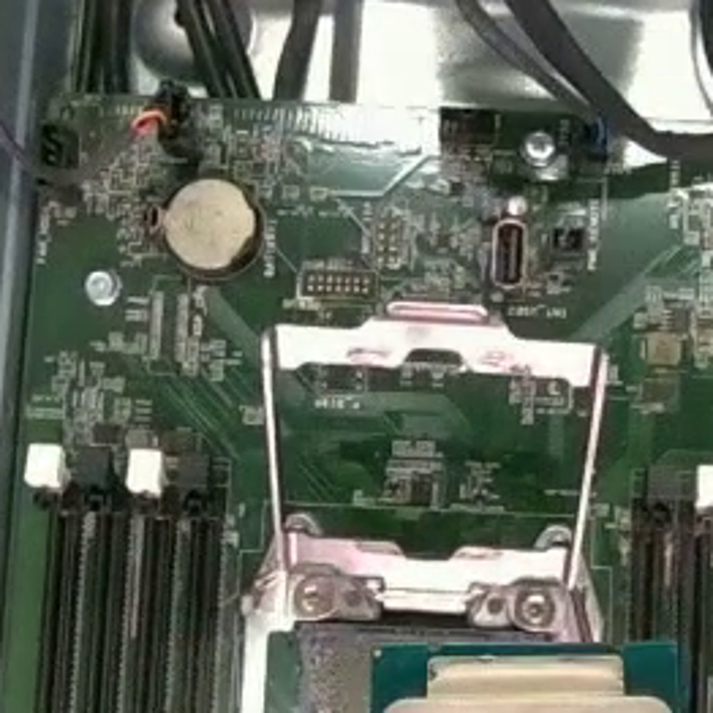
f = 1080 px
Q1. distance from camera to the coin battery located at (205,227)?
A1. About 233 mm from the camera.

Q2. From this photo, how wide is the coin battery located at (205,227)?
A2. Around 22 mm across.

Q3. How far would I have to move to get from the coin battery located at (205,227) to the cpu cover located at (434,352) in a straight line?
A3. Somewhere around 56 mm.

